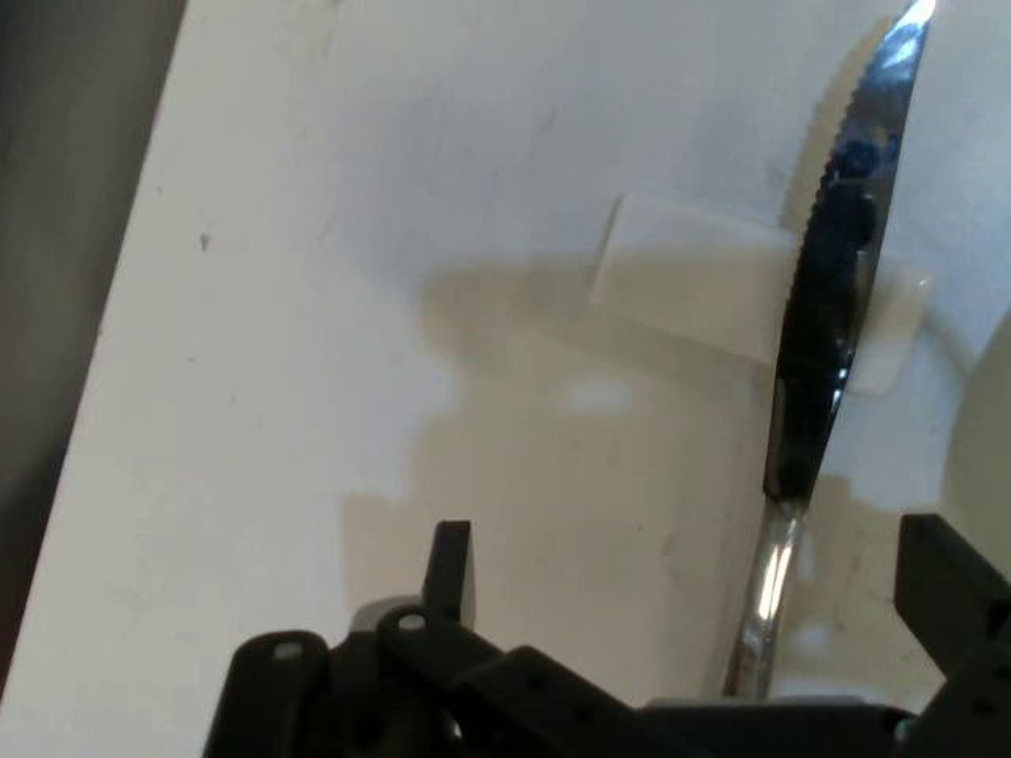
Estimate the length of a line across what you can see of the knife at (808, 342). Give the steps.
True size ≈ 1.7 cm
Endpoints: (781, 336), (853, 353)
Size in pixels = √((853 - 781)² + (353 - 336)²) = 74 px
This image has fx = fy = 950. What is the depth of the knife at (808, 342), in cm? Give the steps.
Distance from the camera = focal length × true size / size in pixels = 950 × 1.7 / 74 = 21.8 cm
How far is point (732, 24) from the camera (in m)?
0.241
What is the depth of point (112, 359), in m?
0.296
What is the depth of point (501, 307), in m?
0.262
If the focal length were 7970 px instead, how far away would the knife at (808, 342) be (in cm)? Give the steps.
Distance from the camera = focal length × true size / size in pixels = 7970 × 1.7 / 74 = 183.1 cm
